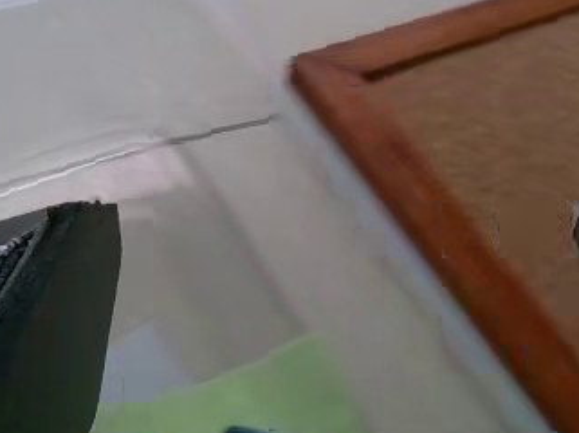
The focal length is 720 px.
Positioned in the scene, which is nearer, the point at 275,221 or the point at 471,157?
the point at 275,221

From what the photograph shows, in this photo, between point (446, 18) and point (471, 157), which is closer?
point (471, 157)

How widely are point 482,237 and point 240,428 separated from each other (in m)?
0.090

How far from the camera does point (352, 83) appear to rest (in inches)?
8.94

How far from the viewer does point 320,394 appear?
0.557 ft

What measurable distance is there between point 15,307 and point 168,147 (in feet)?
0.451

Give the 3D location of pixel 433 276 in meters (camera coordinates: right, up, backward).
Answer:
(0.040, -0.017, -0.196)

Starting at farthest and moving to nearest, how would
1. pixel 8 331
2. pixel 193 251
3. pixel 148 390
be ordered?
pixel 193 251
pixel 148 390
pixel 8 331

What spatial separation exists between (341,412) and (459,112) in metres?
0.114

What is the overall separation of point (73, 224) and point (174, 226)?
0.357 feet

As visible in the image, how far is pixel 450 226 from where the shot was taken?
8.08 inches

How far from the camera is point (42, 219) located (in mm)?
81

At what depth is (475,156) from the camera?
0.225 meters

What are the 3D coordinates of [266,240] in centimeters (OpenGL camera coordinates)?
(-0.6, -0.7, -19.1)

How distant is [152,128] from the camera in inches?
8.09

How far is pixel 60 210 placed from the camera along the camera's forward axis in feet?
0.271

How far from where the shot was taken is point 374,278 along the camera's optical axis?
190 mm

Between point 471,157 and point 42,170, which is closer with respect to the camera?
point 42,170

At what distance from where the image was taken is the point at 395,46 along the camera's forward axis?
9.60 inches

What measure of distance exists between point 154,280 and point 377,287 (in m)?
0.058

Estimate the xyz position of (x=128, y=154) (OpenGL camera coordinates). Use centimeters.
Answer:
(-4.5, 1.8, -20.0)

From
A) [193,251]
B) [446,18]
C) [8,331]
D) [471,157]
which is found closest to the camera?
[8,331]

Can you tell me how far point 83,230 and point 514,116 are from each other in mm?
188
